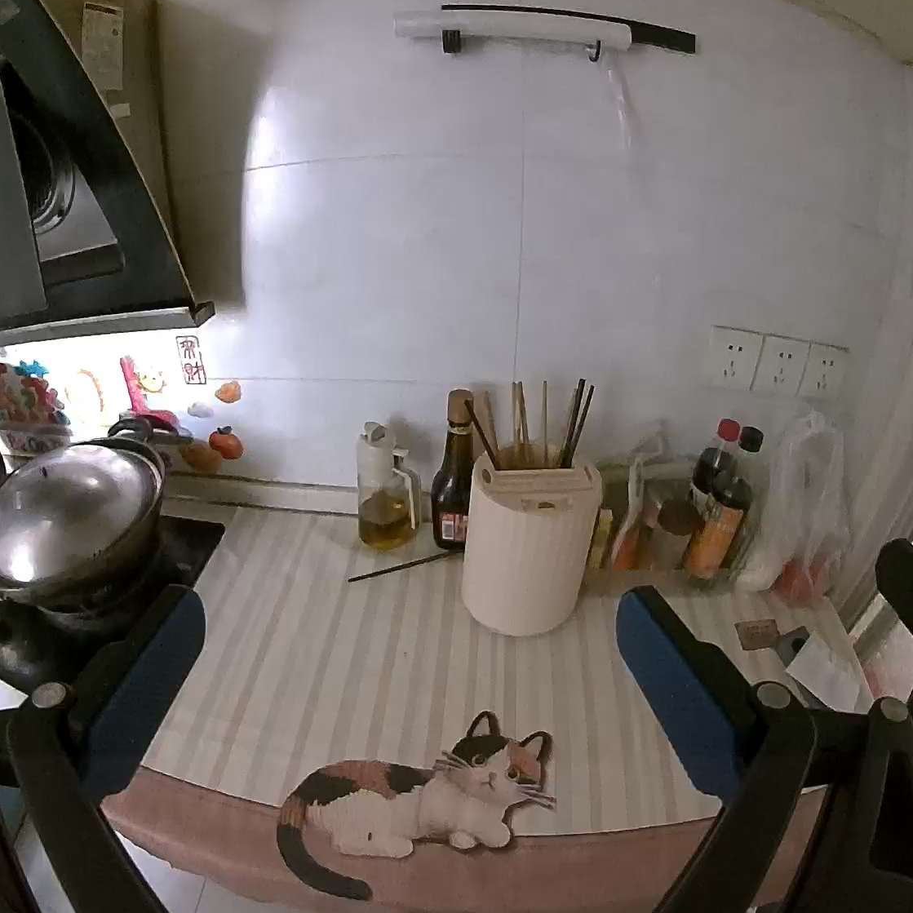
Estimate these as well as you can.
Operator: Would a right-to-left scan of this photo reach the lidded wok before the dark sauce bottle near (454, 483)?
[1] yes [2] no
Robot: [2]
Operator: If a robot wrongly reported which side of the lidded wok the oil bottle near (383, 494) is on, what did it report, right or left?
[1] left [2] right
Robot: [1]
